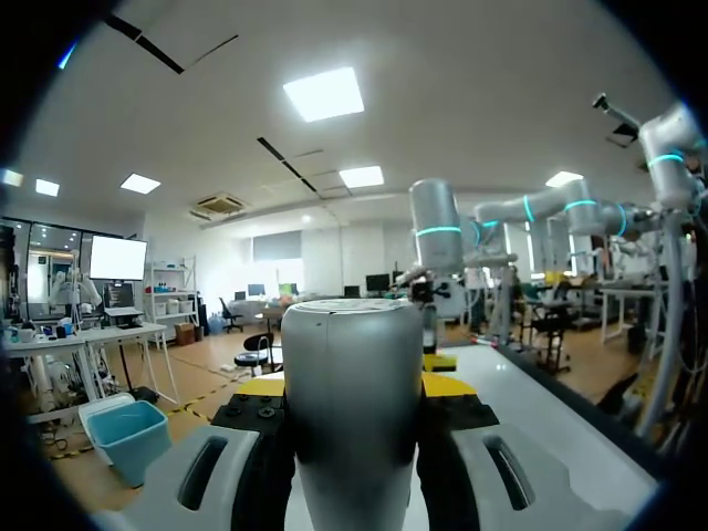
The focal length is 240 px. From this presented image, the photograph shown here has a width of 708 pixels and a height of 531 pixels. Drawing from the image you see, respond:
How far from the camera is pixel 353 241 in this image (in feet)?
16.883

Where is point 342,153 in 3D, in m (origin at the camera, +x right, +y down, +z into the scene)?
(-0.215, -1.519, 2.679)

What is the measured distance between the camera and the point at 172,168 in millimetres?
2104

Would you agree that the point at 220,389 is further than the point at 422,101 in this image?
Yes

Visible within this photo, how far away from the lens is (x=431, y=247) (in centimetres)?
44.2

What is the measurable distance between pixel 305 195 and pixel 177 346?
3638mm

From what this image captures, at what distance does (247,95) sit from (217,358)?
3.285 meters

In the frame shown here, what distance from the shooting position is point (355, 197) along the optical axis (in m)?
4.061

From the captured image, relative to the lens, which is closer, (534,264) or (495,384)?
(495,384)

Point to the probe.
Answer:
(354, 410)

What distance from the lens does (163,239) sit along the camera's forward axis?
348.0 centimetres

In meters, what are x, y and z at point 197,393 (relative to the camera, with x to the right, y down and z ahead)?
(-1.600, 1.183, 1.683)

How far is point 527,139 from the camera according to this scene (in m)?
2.019

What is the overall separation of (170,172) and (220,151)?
2.996 feet

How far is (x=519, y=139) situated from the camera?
2.064 meters

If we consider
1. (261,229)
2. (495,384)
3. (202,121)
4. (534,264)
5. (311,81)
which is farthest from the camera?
(261,229)

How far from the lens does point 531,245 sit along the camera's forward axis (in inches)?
153.86

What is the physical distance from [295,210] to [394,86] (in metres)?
3.256
